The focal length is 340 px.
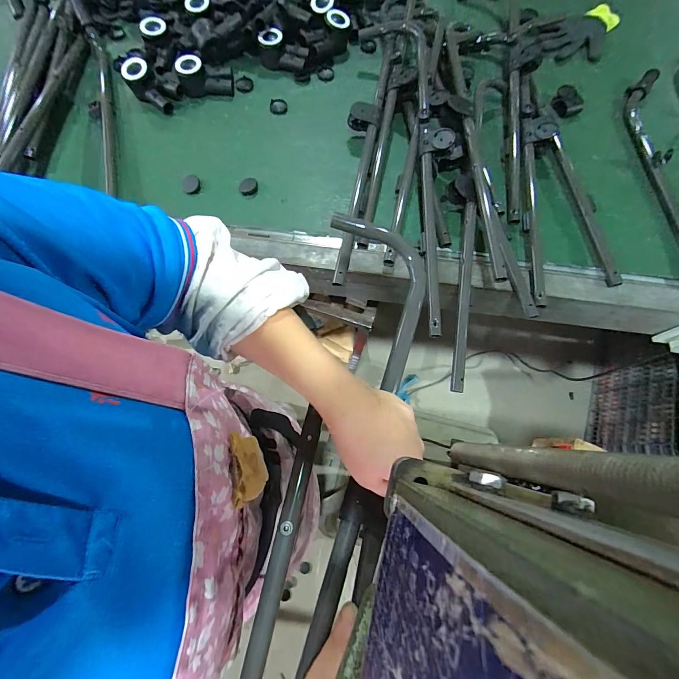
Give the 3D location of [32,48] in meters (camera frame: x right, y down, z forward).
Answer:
(-0.615, -0.582, 0.678)

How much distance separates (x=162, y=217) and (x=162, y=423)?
0.183 metres

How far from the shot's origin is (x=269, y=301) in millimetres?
291

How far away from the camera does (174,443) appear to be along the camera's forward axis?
18.5cm

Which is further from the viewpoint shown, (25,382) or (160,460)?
(160,460)

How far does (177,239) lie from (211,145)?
46.0 centimetres

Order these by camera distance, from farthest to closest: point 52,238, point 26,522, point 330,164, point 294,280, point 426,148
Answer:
point 330,164 → point 426,148 → point 294,280 → point 52,238 → point 26,522

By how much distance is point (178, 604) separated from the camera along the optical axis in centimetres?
16.4

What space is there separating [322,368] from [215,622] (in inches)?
6.84

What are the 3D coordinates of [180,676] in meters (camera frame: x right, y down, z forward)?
(-0.075, 0.160, 0.160)

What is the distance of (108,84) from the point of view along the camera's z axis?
0.693 m

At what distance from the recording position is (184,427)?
19.3 cm

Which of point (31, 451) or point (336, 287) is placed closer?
point (31, 451)

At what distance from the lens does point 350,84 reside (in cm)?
70.5

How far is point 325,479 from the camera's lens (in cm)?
124.5

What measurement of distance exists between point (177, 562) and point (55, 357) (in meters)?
0.116

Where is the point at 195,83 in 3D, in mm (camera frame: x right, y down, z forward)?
(-279, -497, 658)

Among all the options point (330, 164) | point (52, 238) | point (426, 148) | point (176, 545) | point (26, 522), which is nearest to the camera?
point (26, 522)

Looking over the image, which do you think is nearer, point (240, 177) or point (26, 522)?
point (26, 522)

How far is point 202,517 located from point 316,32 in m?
0.897

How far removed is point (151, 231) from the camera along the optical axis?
269 mm

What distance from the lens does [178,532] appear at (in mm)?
174

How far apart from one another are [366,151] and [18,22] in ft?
2.410
